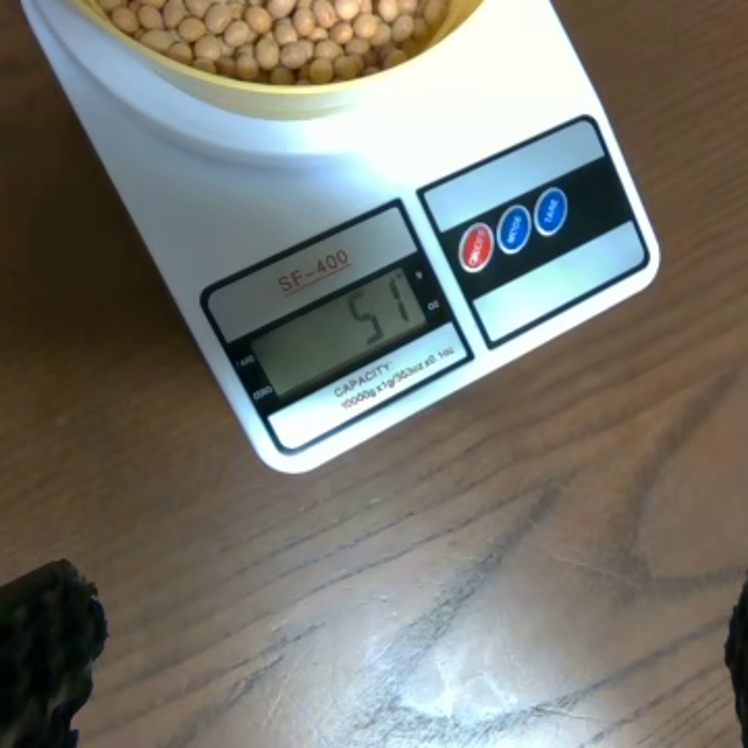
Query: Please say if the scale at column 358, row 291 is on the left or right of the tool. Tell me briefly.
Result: Left, I think.
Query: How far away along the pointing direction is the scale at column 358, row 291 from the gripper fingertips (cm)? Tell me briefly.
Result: It's 12.5 cm.
